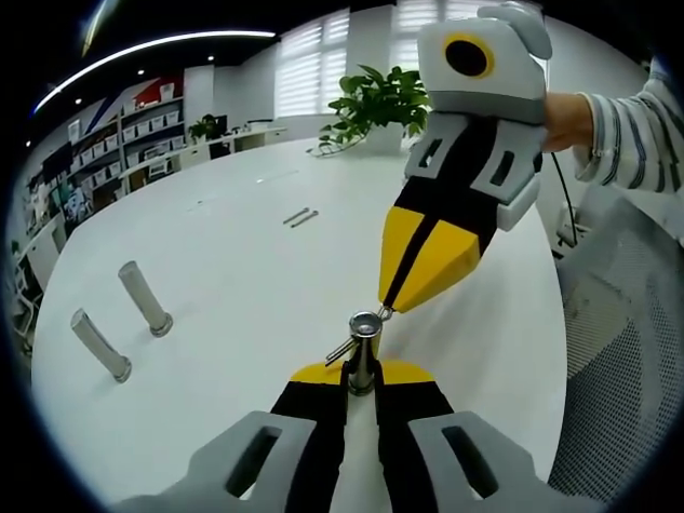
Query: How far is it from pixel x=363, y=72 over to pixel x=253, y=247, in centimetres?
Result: 304.4 cm
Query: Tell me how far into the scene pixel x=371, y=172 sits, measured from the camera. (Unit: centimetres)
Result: 53.4 cm
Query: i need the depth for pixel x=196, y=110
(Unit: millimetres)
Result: 3439 mm
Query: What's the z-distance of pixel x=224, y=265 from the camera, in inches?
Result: 8.9 in
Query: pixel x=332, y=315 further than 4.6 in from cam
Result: yes
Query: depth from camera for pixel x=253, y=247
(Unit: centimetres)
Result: 25.2 cm
